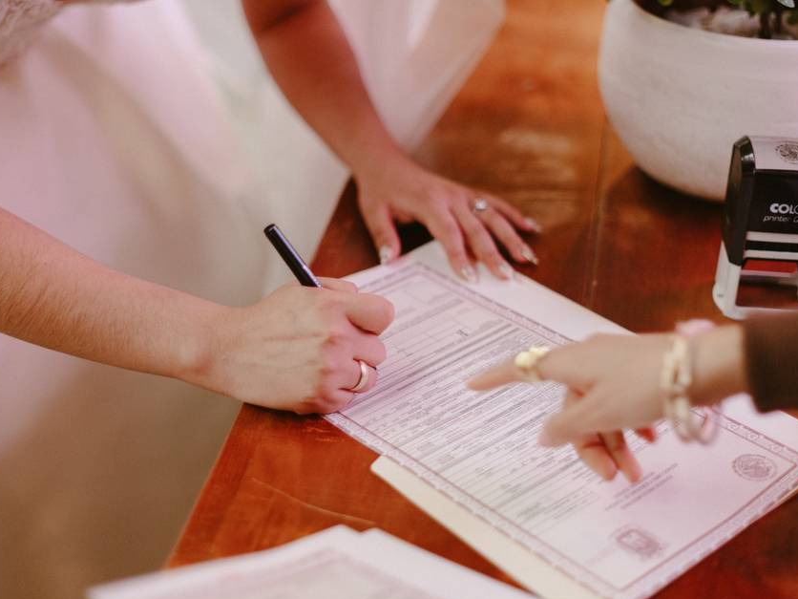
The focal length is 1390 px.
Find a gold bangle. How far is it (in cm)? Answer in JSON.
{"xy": [680, 397], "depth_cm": 73.9}
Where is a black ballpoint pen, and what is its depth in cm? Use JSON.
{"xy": [291, 256], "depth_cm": 93.7}
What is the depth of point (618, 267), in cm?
104.2
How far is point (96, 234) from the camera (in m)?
1.252
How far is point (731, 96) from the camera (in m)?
1.006
